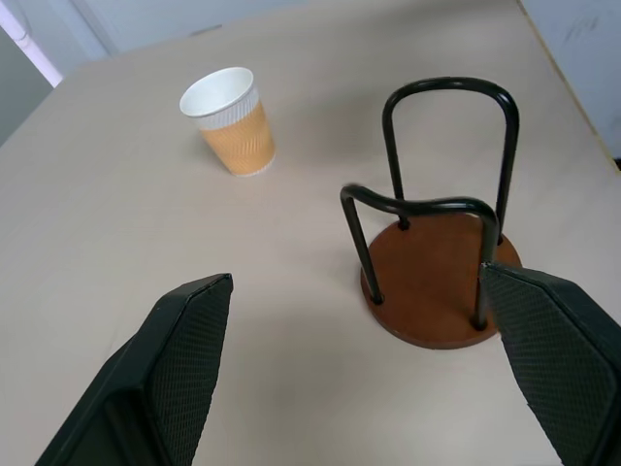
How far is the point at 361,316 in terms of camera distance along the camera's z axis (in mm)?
255

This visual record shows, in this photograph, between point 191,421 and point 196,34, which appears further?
point 196,34

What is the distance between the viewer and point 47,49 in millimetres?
761

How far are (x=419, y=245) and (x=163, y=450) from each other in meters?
0.227

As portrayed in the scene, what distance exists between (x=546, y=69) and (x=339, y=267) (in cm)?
27.9

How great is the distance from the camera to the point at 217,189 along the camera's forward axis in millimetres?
372

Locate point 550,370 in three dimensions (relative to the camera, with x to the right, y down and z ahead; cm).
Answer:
(4.7, 2.7, 7.4)

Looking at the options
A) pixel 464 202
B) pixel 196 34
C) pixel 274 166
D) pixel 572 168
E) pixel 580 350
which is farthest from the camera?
pixel 196 34

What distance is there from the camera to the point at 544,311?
75mm

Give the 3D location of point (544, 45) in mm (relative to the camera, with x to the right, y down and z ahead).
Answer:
(233, -189, 376)

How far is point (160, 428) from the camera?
0.062 meters

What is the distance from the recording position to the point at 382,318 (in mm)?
241

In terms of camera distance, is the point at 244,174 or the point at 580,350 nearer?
the point at 580,350

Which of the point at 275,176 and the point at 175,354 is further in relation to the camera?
the point at 275,176

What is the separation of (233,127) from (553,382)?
12.13 inches

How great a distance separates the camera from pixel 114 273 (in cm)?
34.0

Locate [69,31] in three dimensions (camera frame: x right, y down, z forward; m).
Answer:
(-0.499, -0.420, 0.778)

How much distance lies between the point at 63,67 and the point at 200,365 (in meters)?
0.945

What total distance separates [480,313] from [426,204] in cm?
9.9

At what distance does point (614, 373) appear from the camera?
5.9 centimetres

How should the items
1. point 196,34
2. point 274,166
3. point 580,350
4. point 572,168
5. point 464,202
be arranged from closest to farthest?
point 580,350
point 464,202
point 572,168
point 274,166
point 196,34

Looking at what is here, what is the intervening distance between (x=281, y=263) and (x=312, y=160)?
11.4 centimetres

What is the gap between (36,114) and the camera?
25.21 inches
